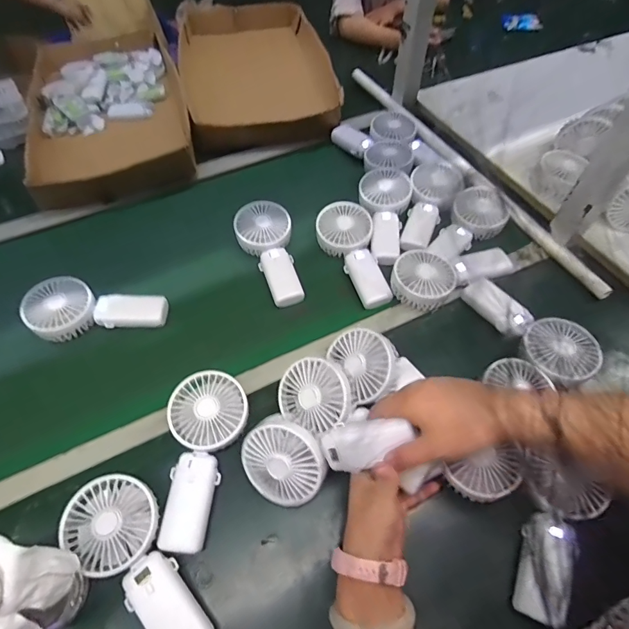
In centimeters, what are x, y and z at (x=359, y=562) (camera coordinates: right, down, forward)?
(4.0, 22.5, 37.5)

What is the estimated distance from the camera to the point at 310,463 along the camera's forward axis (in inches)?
16.25

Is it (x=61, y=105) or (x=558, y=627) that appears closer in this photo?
(x=558, y=627)

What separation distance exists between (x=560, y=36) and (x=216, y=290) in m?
1.31

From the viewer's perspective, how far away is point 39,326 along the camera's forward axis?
0.55 meters

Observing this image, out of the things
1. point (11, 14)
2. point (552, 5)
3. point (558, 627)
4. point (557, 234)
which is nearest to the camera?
point (558, 627)

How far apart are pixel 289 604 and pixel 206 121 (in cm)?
109.7

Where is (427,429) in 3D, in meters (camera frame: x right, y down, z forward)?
(0.101, 0.102, 0.368)

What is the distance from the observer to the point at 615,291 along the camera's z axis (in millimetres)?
597

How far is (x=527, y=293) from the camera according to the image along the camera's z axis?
64.1cm

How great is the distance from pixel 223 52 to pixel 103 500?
3.418 feet

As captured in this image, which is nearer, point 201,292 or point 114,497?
point 114,497

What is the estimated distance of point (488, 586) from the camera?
41.4 cm

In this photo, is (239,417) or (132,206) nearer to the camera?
(239,417)

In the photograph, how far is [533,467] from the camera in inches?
17.00

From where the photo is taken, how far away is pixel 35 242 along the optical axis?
0.71 meters

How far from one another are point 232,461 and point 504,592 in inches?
11.99

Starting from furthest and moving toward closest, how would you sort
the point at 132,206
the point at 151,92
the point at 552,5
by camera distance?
the point at 552,5 > the point at 151,92 > the point at 132,206

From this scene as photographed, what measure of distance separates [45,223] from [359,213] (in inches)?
21.13

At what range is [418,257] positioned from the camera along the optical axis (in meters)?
0.59

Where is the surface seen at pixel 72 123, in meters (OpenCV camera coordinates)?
(-0.480, -0.380, 0.822)

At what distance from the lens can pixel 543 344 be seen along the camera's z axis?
1.665 feet

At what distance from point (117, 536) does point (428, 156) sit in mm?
705
